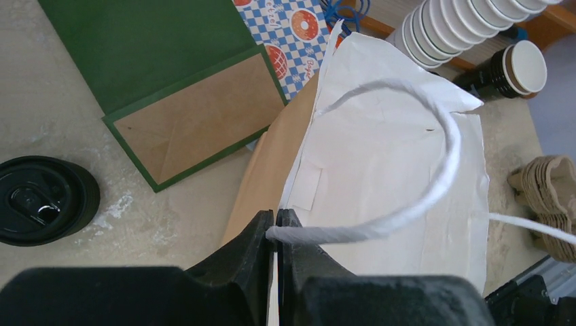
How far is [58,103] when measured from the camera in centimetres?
34.5

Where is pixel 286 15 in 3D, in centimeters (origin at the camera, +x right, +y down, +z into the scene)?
(-0.8, -22.0, 42.5)

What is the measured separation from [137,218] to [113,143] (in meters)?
0.098

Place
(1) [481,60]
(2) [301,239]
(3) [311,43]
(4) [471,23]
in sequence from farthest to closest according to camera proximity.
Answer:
(1) [481,60] > (3) [311,43] > (4) [471,23] > (2) [301,239]

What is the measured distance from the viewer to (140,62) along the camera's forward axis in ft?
1.164

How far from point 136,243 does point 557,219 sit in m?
0.736

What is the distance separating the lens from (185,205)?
1.260 ft

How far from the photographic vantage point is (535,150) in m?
0.669

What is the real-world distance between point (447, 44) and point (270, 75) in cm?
23.0

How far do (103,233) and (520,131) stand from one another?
0.825m

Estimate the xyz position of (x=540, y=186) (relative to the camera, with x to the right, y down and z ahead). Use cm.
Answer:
(47.2, 3.9, 54.9)

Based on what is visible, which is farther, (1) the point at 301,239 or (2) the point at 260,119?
(2) the point at 260,119

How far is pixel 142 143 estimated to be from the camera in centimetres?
34.3

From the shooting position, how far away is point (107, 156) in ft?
1.173

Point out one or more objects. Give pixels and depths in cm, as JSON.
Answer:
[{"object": "checkered doughnut-print bag", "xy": [298, 30], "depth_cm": 42.9}, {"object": "black-lidded cup", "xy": [41, 200], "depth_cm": 27.7}]

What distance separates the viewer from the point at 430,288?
0.032 metres

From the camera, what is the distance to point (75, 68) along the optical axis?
354 mm

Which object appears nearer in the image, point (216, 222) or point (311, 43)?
point (216, 222)
